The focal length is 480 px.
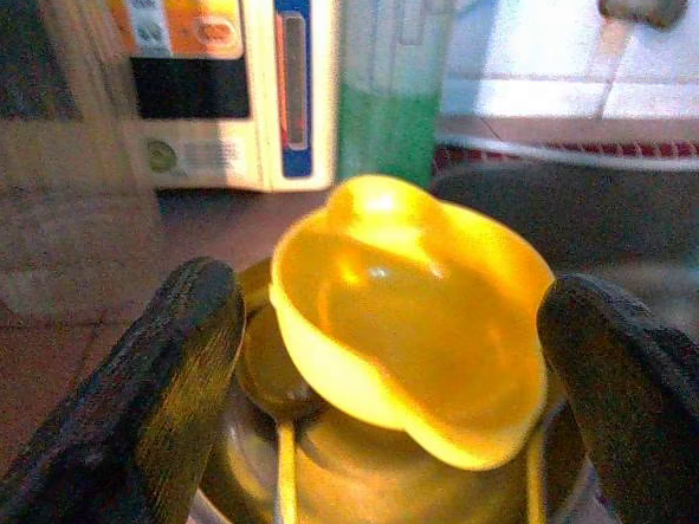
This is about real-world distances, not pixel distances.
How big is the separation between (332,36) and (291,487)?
8.38 inches

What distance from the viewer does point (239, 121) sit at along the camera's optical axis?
0.267m

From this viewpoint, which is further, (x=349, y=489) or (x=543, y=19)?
(x=543, y=19)

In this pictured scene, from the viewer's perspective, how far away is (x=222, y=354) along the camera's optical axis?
0.087m

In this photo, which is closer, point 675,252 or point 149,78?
point 149,78

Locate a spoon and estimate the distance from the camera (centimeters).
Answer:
(284,454), 16.1 centimeters

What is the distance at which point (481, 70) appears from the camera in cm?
45.3

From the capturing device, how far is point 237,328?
95 millimetres

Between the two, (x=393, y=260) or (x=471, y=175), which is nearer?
(x=393, y=260)

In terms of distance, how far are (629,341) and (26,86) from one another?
0.767ft

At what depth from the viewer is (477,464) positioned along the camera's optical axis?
13.5cm

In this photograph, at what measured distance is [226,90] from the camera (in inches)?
10.08

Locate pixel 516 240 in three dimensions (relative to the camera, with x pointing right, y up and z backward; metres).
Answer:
(0.071, 0.009, -0.202)

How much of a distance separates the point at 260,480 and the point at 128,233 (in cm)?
15.5

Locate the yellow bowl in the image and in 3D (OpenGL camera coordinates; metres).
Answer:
(412,314), at (0.030, -0.025, -0.226)

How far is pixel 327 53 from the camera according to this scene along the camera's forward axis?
9.92 inches

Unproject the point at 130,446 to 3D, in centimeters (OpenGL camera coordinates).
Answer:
(-2.6, -2.2, -5.8)

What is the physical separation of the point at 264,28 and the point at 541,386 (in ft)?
0.683

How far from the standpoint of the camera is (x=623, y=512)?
7.3 cm
